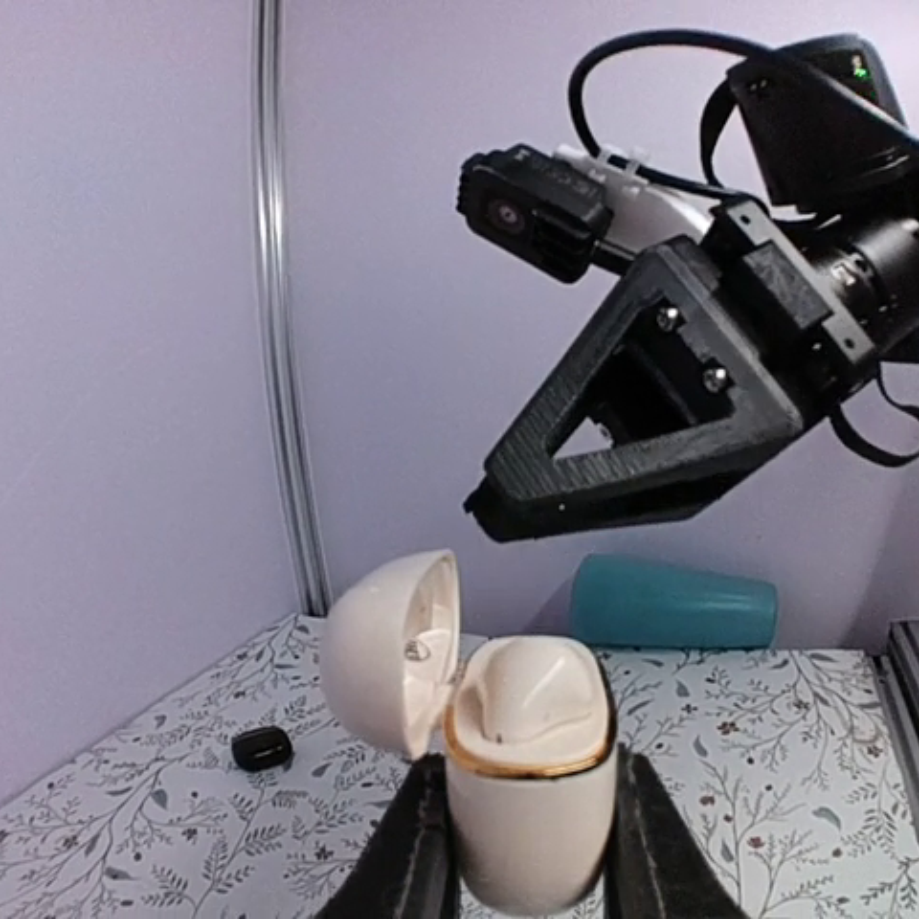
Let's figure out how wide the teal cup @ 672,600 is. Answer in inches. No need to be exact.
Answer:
It measures about 3in.
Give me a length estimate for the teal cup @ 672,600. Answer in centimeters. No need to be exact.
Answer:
Maybe 21cm.
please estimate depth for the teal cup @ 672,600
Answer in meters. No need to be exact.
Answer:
Maybe 0.65m.
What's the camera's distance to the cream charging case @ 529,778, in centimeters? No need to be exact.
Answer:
Its depth is about 7cm.
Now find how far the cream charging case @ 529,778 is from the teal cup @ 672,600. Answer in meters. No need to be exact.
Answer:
About 0.62m apart.
